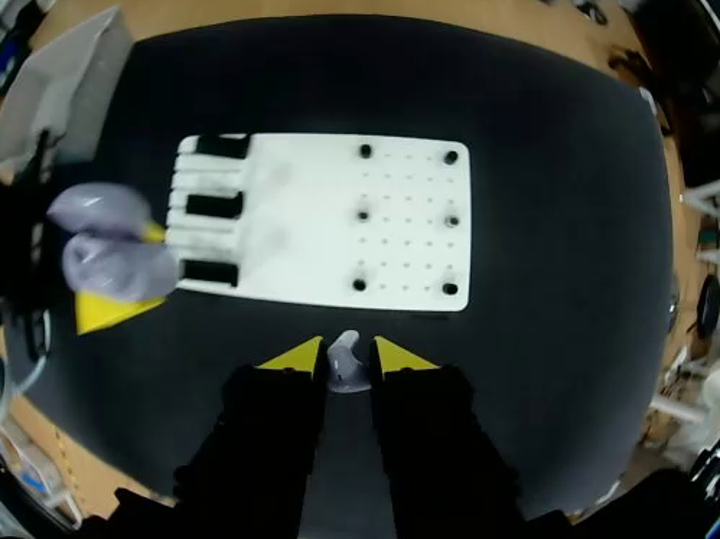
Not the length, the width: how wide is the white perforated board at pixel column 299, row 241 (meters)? Somewhere near 0.158 m.
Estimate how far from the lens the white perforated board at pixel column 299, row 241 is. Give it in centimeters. 26.9 cm.
